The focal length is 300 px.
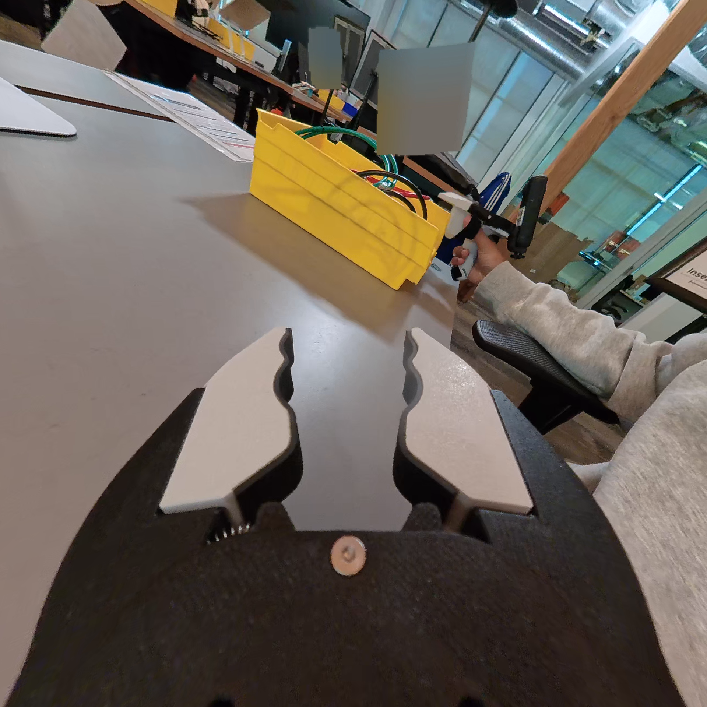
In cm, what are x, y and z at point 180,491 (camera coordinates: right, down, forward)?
(-3.7, 3.0, 6.4)

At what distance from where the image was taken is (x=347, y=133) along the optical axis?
0.45 meters

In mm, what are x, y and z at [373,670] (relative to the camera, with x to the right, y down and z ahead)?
(3, 41, 39)

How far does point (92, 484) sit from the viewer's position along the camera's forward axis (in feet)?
0.42

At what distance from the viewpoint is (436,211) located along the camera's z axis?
0.51 meters

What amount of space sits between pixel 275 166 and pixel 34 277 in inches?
12.60

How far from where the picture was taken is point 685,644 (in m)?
0.16

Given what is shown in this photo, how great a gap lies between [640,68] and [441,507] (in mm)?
3184

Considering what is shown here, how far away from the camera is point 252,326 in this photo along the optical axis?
245 millimetres

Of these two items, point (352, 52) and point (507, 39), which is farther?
point (507, 39)

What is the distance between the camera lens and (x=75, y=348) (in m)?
0.17

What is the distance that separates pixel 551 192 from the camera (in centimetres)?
233.6

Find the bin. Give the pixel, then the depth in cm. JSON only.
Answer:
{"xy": [344, 218], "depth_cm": 41.3}

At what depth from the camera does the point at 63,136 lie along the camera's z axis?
0.31 metres

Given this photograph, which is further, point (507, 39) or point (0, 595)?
point (507, 39)

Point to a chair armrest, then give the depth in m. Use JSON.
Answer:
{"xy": [535, 363], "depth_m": 0.367}

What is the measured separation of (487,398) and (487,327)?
33.1 cm

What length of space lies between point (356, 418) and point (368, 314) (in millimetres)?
159

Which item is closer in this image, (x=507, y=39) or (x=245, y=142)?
(x=245, y=142)
